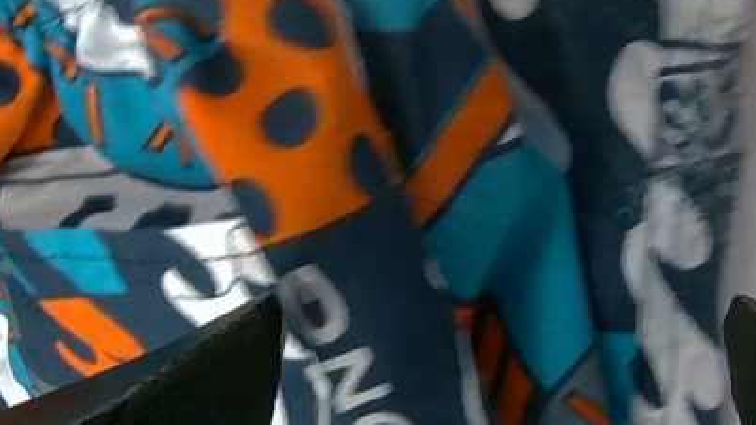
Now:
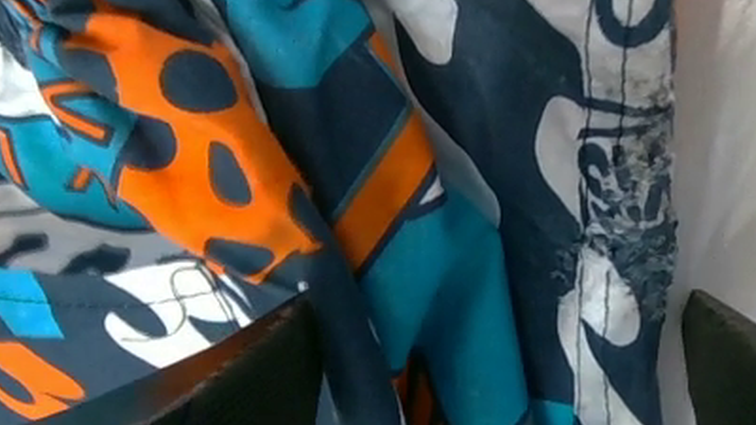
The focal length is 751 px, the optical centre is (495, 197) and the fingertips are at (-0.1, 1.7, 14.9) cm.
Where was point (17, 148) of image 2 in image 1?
[104, 103]
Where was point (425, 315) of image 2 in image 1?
[495, 255]
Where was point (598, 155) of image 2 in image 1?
[676, 90]
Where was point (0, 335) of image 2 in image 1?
[67, 293]
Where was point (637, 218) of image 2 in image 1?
[711, 147]
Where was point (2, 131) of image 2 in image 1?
[92, 86]
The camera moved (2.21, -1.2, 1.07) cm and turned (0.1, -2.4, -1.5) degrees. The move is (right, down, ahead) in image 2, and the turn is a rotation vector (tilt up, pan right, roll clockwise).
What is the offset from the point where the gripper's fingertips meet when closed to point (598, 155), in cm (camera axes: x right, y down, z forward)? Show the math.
Same point in image 1: (676, 90)
Lens distortion: small
Corrected for the turn = (676, 90) rotated by (-0.1, 2.4, 1.5) degrees = (712, 95)
Parallax in x = 712 - 598 = 114 px
Pixels from centre = 712 - 495 = 217 px
Depth = (focal length * move right - pixels from centre * move ahead) / parallax = (751 * 2.21 - 217 * 1.07) / 114 = (1659.71 - 232.19) / 114 = 1427.52 / 114 = 12.5 cm
Right of the camera = (x - centre x) * depth / focal length = (598 - 495) * 12.5 / 751 = 1.7 cm
Down from the camera = (y - centre y) * depth / focal length = (155 - 197) * 12.5 / 751 = -0.7 cm
Offset = (right, down, depth) - fingertips = (1.7, -0.7, 12.5) - (-0.1, 1.7, 14.9) = (1.8, -2.4, -2.4) cm
Between the fingers? no
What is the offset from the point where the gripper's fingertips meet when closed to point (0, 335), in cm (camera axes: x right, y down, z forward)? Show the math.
Same point in image 1: (67, 293)
Lens distortion: small
Corrected for the turn = (67, 293) rotated by (-0.1, 2.4, 1.5) degrees = (105, 282)
Parallax in x = 105 - 0 = 105 px
Pixels from centre = 105 - 495 = -390 px
Depth = (focal length * move right - pixels from centre * move ahead) / parallax = (751 * 2.21 - (-390) * 1.07) / 105 = (1659.71 - (-417.3)) / 105 = 2077.01 / 105 = 19.8 cm
Right of the camera ≈ -13.2 cm
Down from the camera ≈ 3.8 cm
Offset = (right, down, depth) - fingertips = (-13.2, 3.8, 19.8) - (-0.1, 1.7, 14.9) = (-13.1, 2.1, 4.9) cm
Between the fingers? no
